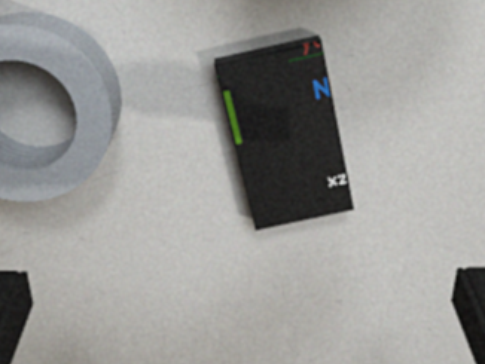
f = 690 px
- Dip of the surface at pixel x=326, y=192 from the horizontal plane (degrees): 0°
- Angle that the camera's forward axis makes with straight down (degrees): 24°
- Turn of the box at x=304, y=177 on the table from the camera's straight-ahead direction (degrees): 11°
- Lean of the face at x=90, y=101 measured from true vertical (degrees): 90°
